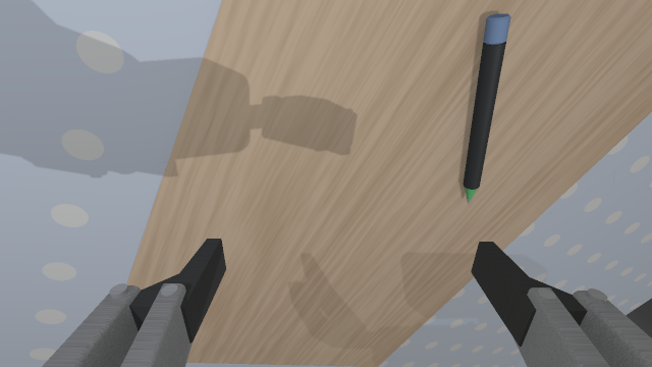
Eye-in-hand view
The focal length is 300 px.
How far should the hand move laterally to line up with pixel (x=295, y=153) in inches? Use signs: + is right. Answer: -1.1
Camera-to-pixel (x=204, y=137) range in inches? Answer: 6.4
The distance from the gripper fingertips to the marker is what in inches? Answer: 5.1
